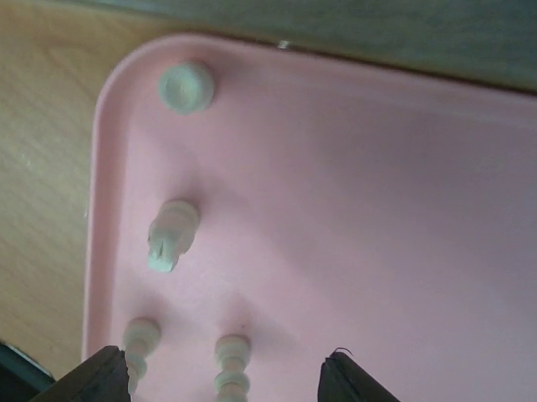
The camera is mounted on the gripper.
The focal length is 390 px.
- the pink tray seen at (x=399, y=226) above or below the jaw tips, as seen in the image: above
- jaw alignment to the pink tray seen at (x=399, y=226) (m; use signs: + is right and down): [0.069, -0.008]
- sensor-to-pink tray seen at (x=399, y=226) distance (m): 0.154
